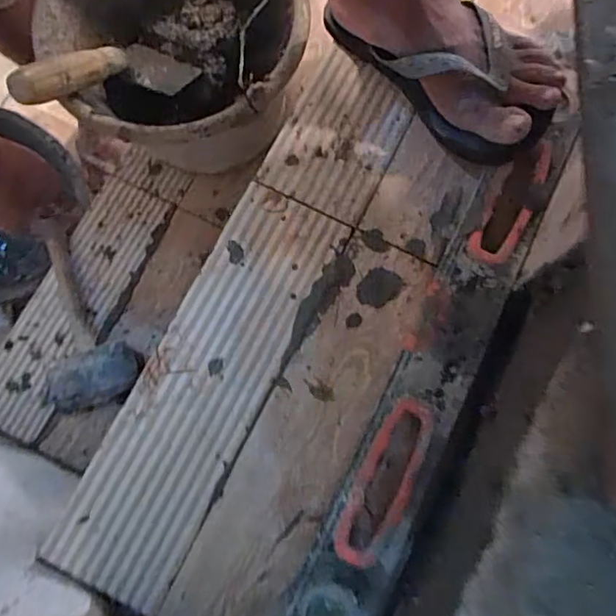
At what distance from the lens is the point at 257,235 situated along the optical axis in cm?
47.6

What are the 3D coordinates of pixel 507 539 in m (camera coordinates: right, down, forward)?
(0.098, 0.112, 0.273)

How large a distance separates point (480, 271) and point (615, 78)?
0.243 meters

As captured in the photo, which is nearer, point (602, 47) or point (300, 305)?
point (602, 47)

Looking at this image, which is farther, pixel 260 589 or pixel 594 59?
pixel 260 589

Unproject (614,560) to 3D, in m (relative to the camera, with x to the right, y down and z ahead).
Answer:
(0.136, 0.111, 0.245)

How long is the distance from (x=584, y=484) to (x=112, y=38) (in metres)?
0.694

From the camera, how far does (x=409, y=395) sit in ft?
1.390

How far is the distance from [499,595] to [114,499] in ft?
0.984

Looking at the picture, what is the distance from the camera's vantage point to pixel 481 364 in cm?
42.0

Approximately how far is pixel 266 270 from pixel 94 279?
1.138 feet

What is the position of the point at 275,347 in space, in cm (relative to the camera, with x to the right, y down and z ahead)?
(-2.6, 3.1, 46.1)

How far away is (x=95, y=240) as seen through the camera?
2.406 ft

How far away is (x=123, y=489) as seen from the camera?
44.7 cm

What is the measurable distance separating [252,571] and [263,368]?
0.490 feet

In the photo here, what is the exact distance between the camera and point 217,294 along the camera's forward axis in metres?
0.469

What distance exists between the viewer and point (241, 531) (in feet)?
1.436

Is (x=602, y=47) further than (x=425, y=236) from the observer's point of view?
No

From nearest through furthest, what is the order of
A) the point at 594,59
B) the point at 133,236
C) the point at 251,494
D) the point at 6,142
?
the point at 594,59
the point at 251,494
the point at 6,142
the point at 133,236

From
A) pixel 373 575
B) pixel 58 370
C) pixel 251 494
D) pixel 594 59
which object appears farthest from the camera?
pixel 58 370

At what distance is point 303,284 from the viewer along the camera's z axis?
1.530ft

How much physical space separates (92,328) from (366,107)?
44.0 cm

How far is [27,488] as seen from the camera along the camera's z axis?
577 mm
